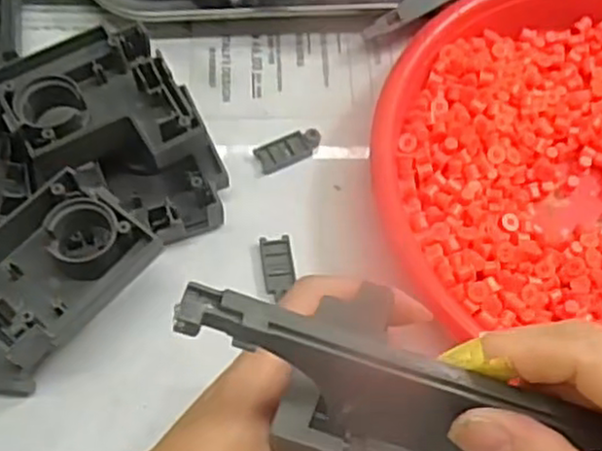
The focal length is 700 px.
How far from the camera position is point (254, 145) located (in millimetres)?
379

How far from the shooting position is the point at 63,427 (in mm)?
302

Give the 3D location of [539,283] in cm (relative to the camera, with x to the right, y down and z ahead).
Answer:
(11.2, 2.8, 32.0)

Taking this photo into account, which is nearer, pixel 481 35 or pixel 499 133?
pixel 499 133

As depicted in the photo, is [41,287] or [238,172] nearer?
[41,287]

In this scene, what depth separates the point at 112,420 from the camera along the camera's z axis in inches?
11.99

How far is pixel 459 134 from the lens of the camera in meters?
0.355

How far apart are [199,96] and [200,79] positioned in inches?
0.50

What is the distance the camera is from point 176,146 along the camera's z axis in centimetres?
33.1

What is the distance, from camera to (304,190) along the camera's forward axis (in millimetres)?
366

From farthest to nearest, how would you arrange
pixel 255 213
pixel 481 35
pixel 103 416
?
1. pixel 481 35
2. pixel 255 213
3. pixel 103 416

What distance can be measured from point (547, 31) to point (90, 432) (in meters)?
0.327

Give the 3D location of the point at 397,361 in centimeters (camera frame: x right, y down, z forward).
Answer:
(2.5, 3.5, 17.3)

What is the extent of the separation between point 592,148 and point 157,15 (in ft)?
0.818

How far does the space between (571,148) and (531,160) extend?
0.025 metres

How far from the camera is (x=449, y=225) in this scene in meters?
0.330

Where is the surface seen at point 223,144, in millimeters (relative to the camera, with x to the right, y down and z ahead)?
(-40, -41, 378)

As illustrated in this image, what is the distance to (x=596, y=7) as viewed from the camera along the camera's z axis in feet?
1.349

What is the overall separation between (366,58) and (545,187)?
12.7cm

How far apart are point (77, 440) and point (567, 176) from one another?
271 mm

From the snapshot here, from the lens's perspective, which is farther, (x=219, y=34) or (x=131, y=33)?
(x=219, y=34)

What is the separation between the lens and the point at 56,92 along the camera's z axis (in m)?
0.360

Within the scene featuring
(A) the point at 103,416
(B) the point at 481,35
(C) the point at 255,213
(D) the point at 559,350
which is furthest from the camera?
(B) the point at 481,35
